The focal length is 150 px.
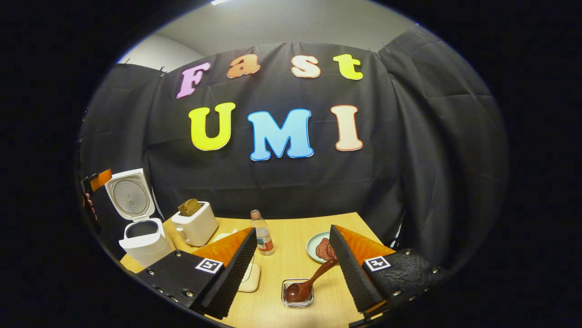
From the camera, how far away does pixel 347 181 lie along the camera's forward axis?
0.78 meters

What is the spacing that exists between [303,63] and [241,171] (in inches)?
35.03

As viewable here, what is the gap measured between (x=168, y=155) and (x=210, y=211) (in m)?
0.57

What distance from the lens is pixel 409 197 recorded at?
0.63m

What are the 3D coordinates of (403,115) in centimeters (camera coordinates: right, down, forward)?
(70.5, -36.3, 67.2)

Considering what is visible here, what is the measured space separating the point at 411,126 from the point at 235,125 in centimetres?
106.3

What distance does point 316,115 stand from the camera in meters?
0.76

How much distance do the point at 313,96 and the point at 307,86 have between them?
0.292 ft

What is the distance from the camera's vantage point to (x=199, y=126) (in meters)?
0.72

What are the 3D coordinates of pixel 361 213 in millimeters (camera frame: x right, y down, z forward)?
(429, 335, 791)

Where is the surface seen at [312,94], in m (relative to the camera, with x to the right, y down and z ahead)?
(0.116, -0.474, 0.753)

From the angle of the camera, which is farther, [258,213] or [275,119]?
[275,119]

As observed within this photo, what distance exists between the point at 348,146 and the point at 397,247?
2.851 feet

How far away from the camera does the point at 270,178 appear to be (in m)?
0.79

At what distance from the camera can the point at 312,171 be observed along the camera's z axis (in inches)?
31.08

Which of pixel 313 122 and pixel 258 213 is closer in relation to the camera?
pixel 258 213

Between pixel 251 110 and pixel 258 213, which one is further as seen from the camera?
pixel 251 110

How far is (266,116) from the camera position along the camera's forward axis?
75.6cm

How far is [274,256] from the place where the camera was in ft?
1.44

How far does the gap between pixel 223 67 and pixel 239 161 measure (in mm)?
775

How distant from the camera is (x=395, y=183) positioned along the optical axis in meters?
0.73
